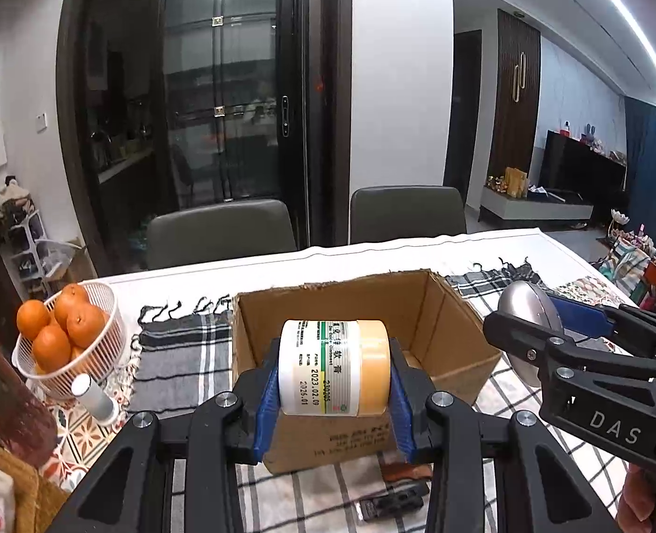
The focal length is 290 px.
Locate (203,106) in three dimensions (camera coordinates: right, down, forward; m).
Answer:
(-0.621, -0.802, 1.184)

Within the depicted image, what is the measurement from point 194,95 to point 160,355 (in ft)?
4.263

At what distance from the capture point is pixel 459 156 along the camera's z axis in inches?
108.50

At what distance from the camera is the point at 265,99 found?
1.251m

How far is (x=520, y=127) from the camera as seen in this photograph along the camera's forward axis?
2.187m

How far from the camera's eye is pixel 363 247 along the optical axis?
69.0 cm

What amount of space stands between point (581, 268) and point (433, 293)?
2.237ft

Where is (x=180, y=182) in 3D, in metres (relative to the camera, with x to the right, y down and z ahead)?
(-0.796, -0.455, 1.367)

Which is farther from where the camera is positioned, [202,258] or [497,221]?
[497,221]

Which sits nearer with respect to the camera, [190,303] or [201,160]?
[190,303]

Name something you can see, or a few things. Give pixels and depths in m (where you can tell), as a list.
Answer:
- open cardboard box (449,325): 0.306 m
- white tube (95,400)
- yellow lid (374,368): 0.091 m

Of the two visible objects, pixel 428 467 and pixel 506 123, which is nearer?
pixel 428 467

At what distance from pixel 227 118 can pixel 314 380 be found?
1.493 meters

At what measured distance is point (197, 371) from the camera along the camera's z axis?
37.4cm

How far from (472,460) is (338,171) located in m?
1.476

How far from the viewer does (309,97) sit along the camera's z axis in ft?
4.337

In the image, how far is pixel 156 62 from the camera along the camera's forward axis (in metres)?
0.968

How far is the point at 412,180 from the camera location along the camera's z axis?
1.540 metres
